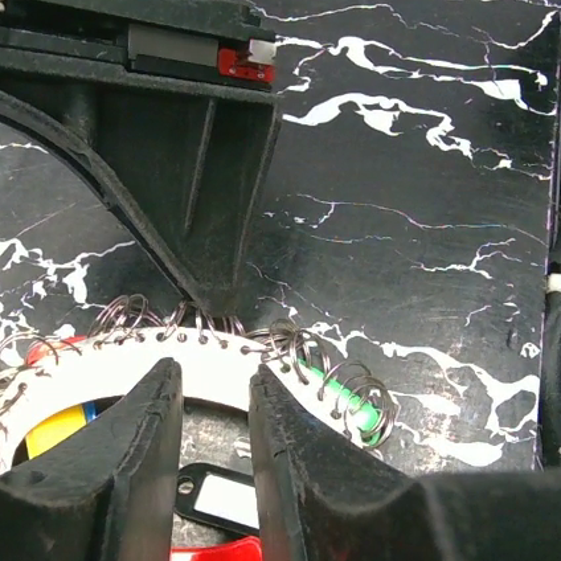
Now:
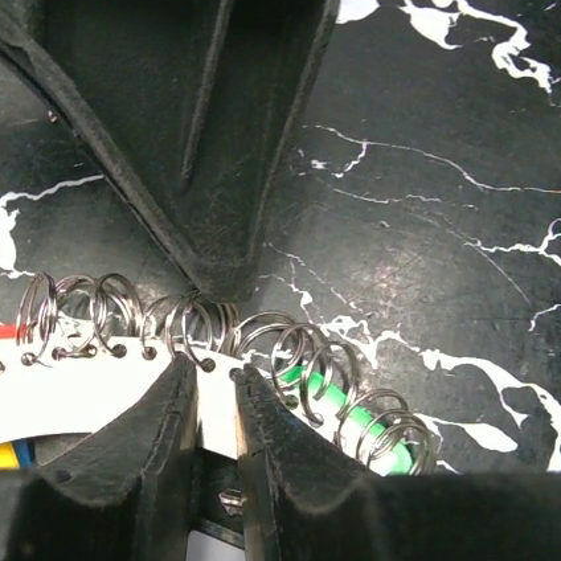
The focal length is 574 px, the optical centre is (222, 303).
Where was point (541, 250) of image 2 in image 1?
[471, 268]
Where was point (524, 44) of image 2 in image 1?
[450, 127]
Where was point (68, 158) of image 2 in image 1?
[122, 228]
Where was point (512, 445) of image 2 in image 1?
[457, 409]
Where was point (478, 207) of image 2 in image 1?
[420, 240]
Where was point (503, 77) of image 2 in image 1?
[435, 151]
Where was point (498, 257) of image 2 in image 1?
[438, 274]
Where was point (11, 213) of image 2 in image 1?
[83, 266]
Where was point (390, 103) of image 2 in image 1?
[351, 175]
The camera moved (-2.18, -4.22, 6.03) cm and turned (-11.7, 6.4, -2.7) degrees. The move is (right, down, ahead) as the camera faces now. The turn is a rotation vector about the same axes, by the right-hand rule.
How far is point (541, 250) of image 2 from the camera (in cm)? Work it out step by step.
In image 1: (471, 268)
Lens distortion: small
Corrected for the turn = (471, 268) rotated by (11.7, -6.4, 2.7) degrees = (408, 161)
Parallax in x = 408 - 541 = -133 px
Pixels from centre = 408 - 222 = 186 px
Depth = (focal length * move right - pixels from centre * move ahead) / parallax = (574 * (-2.18) - 186 * 6.03) / (-133) = (-1251.32 - 1121.58) / (-133) = -2372.9 / (-133) = 17.8 cm
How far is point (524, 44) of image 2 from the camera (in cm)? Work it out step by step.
In image 1: (450, 127)
Lens distortion: small
Corrected for the turn = (450, 127) rotated by (11.7, -6.4, 2.7) degrees = (406, 9)
Parallax in x = 406 - 524 = -118 px
Pixels from centre = 406 - 222 = 184 px
Depth = (focal length * move right - pixels from centre * move ahead) / parallax = (574 * (-2.18) - 184 * 6.03) / (-118) = (-1251.32 - 1109.52) / (-118) = -2360.84 / (-118) = 20.0 cm
